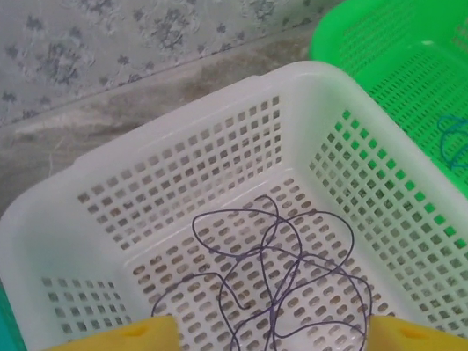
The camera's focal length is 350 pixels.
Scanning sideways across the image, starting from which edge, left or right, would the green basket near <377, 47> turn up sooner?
Right
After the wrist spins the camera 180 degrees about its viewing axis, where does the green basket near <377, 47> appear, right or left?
Left
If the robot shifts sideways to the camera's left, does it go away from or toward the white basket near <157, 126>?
Toward
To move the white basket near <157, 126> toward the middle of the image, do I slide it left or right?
Right
